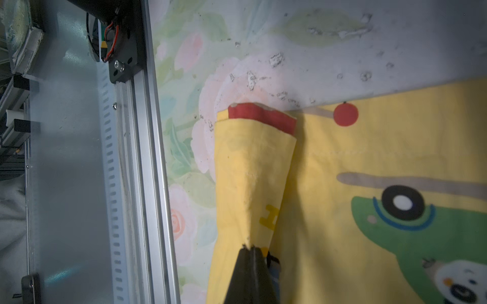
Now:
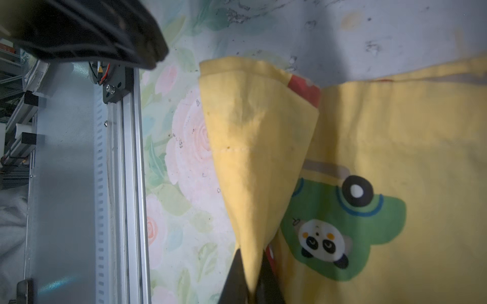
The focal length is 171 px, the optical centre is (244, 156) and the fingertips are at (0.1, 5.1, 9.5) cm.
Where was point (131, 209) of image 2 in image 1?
[150, 200]
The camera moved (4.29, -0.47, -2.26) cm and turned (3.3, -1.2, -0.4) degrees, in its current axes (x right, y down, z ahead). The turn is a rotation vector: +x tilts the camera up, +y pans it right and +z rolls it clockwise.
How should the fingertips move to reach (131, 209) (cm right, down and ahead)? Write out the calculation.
Same point in image 1: (150, 200)
Lens distortion: small
With the camera's turn undone = (150, 200) rotated by (-3.3, 1.2, 0.4) degrees = (153, 209)
Disparity in x = 153 - 131 = 22 px
Pixels from centre = 153 - 244 = -91 px
Depth = (focal length × move right - pixels from centre × move ahead) / disparity = (171 × 4.29 - (-91) × (-2.26)) / 22 = (733.59 - 205.66) / 22 = 527.93 / 22 = 24.0 cm
Right of the camera ≈ -16.0 cm
Down from the camera ≈ 6.9 cm
Offset = (right, down, depth) - fingertips = (-16.0, 6.9, 24.0) - (0.1, 5.1, 9.5) = (-16.1, 1.8, 14.5) cm
Would closing now pinch that exact spot? no
